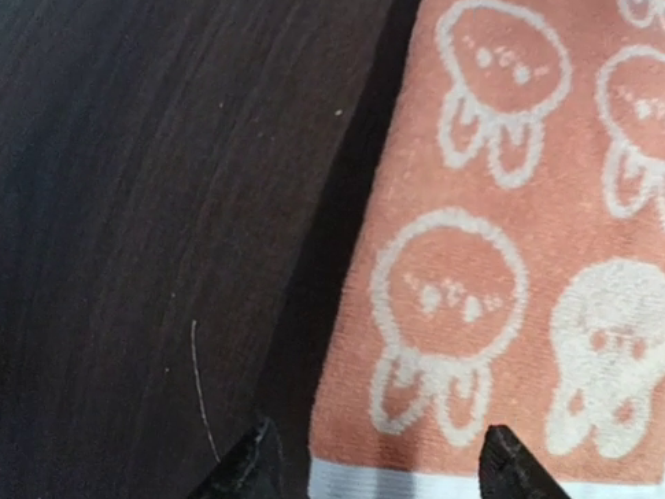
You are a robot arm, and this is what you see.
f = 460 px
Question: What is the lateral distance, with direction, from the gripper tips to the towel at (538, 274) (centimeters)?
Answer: Best guess: 4.8 cm right.

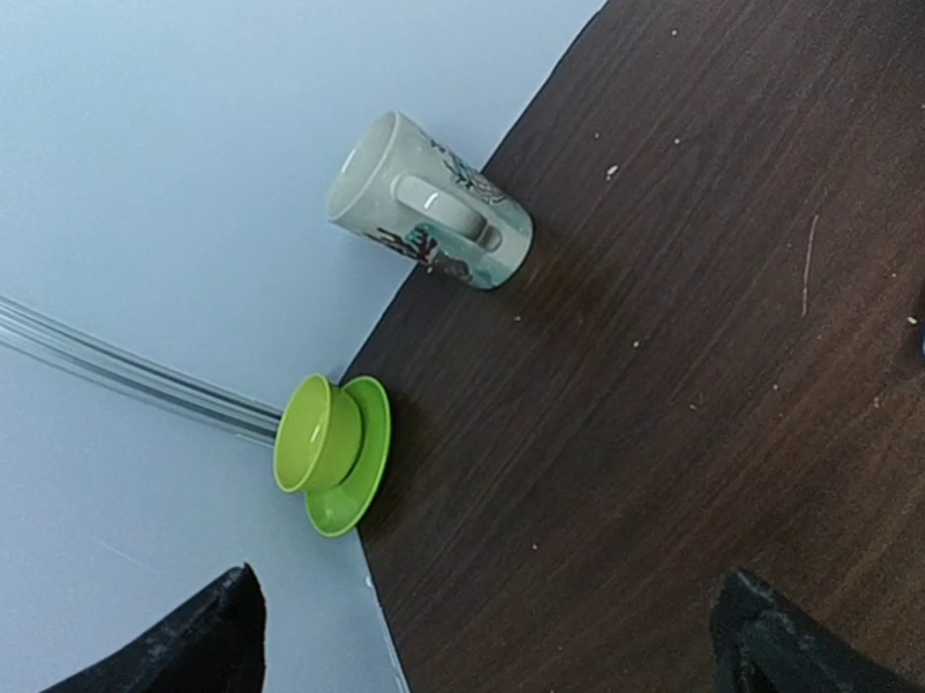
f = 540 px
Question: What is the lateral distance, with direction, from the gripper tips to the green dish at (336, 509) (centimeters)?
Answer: Best guess: 13.7 cm left.

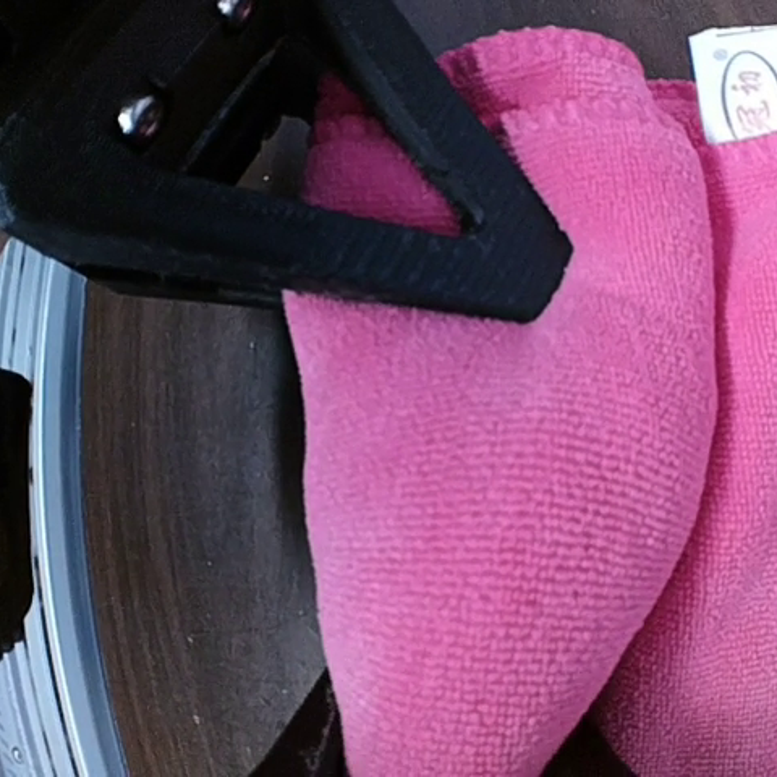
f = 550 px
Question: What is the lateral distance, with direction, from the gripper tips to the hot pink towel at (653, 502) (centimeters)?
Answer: Best guess: 2.8 cm right.

